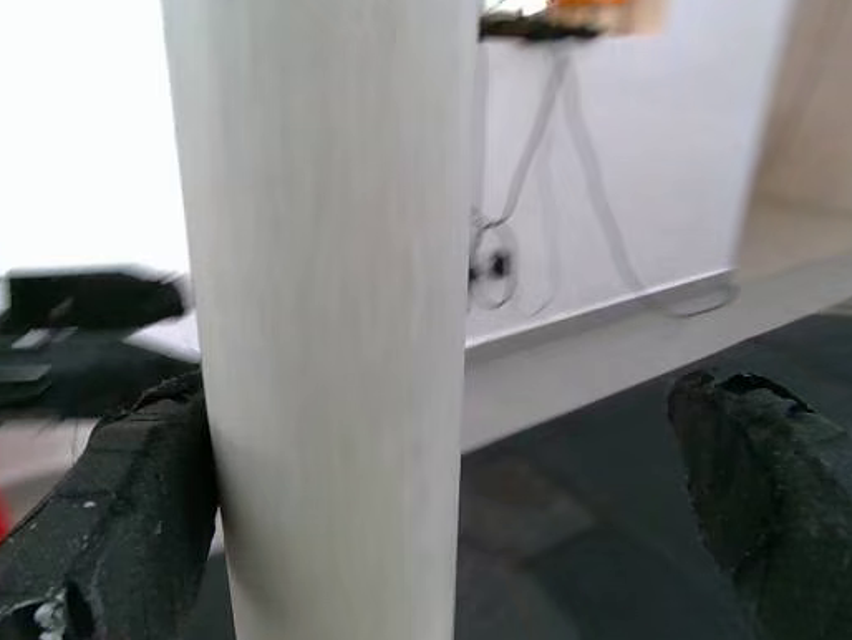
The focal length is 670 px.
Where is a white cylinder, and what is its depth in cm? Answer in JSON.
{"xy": [320, 52], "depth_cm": 6.2}
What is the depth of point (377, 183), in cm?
6.7
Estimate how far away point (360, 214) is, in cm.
6.8
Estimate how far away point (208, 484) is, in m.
0.090
